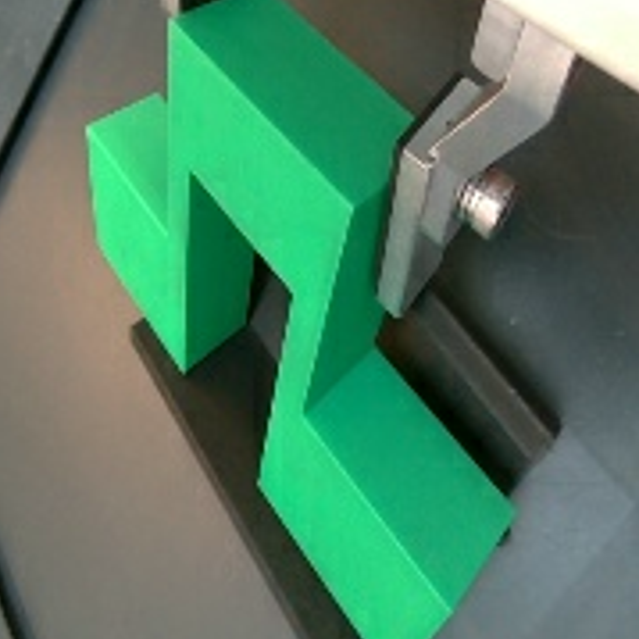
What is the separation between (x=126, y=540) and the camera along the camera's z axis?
24.7 cm

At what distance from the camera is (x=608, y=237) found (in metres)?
0.176

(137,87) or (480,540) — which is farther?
(137,87)

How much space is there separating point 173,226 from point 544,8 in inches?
4.78

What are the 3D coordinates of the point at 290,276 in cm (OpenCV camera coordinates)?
(-0.7, -0.8, 13.4)

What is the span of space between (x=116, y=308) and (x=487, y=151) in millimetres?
200

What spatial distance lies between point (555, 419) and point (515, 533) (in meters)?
0.033

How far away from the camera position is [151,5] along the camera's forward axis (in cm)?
25.9

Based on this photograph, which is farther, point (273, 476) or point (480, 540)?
point (273, 476)

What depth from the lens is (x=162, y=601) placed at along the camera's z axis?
0.777 feet

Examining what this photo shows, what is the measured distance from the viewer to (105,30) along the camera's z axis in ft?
0.889

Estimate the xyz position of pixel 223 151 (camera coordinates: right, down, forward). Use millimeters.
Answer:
(-24, -31, 137)

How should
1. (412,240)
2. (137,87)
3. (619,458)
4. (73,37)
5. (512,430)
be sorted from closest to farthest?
(412,240) < (512,430) < (619,458) < (137,87) < (73,37)

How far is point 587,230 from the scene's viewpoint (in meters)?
0.179

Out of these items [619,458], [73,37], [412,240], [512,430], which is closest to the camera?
[412,240]

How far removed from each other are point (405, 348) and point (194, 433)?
75 millimetres

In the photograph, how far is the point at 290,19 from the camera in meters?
0.146

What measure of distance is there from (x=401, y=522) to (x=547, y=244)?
87 millimetres

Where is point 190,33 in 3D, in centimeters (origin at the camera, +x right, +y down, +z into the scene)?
(-3.1, -5.2, 13.2)

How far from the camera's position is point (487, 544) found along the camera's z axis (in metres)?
0.146

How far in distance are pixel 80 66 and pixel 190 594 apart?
0.669ft

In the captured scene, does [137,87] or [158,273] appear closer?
[158,273]

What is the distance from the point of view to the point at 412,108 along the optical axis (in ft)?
0.668
